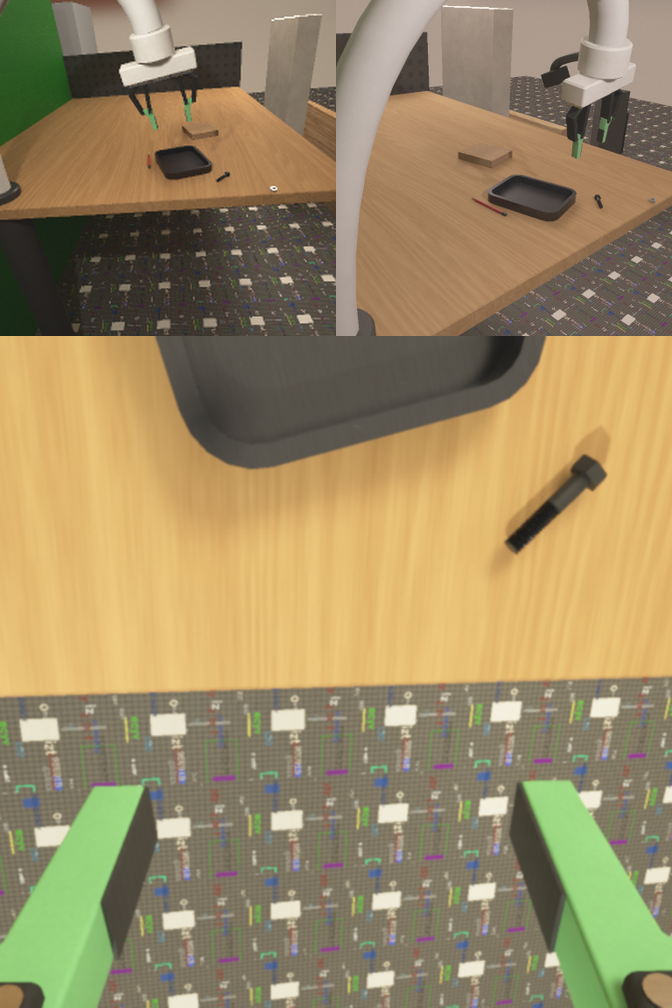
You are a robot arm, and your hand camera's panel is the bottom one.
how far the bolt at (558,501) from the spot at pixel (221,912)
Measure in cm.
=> About 115.7 cm apart.
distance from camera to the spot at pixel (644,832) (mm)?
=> That's 1365 mm.
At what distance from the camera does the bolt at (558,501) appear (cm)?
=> Roughly 25.9 cm from the viewpoint.
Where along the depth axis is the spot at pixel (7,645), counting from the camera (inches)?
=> About 9.9 in.
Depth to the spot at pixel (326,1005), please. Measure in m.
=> Around 1.374 m.
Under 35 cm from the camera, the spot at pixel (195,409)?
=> Yep
